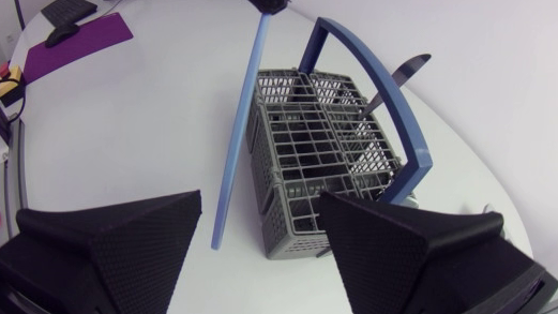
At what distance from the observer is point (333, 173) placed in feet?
0.79

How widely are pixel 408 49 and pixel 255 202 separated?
22.66 inches

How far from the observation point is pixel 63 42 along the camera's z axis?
442 millimetres

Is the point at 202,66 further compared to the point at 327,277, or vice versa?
the point at 202,66

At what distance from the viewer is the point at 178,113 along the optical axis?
387 millimetres

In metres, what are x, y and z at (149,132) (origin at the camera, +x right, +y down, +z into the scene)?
(-0.208, -0.036, 0.352)

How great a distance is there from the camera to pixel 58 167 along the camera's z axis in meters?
0.27

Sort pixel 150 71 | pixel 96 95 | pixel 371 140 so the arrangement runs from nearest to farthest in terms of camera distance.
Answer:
pixel 371 140, pixel 96 95, pixel 150 71

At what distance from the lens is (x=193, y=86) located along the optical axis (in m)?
0.43

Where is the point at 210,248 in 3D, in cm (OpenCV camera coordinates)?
(-8.2, 11.3, 27.6)

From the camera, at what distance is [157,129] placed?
0.36m

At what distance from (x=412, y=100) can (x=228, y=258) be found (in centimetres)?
58.6

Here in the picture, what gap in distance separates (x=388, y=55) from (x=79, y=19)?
102.4 centimetres

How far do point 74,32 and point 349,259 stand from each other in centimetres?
84.1

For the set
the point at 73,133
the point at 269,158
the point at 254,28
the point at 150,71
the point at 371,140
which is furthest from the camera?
the point at 254,28

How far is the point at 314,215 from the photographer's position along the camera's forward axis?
7.82 inches

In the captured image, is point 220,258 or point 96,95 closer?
point 220,258

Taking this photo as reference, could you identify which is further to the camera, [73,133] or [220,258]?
[73,133]

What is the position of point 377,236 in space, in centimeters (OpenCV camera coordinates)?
(3.0, 2.4, 6.6)

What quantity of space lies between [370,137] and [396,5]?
49.9 centimetres

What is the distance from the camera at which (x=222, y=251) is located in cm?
27.8

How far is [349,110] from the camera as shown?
299mm

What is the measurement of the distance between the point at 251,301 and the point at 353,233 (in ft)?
0.75
